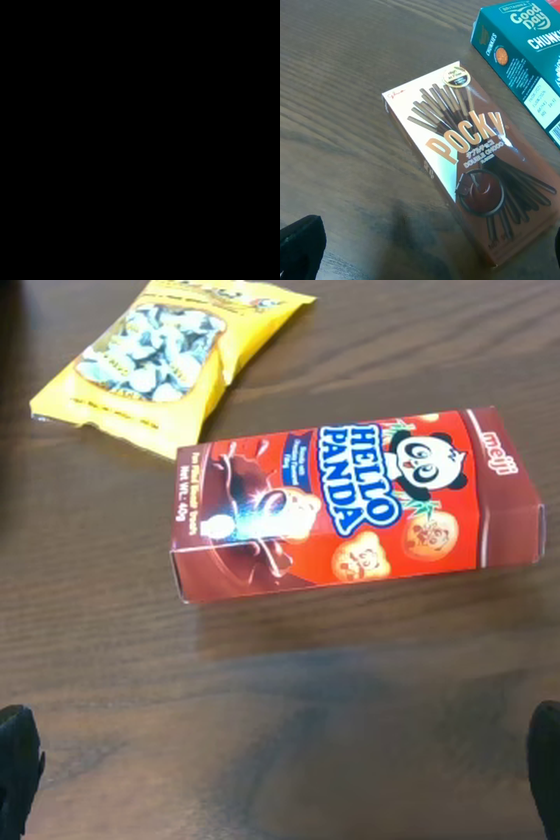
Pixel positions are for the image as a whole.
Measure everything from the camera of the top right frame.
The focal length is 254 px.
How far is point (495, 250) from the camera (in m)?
0.152
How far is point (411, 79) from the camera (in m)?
0.241
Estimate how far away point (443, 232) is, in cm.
17.5
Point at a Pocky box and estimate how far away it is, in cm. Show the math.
Pixel: (480, 168)
Edge pixels: (418, 78), (537, 236)
Span in the image = √((537 - 418)² + (236 - 78)²) = 198 px
Actual span ≈ 14.6 cm
Depth = focal length · actual span / span in the image = 254 · 14.6 / 198 = 18.7 cm
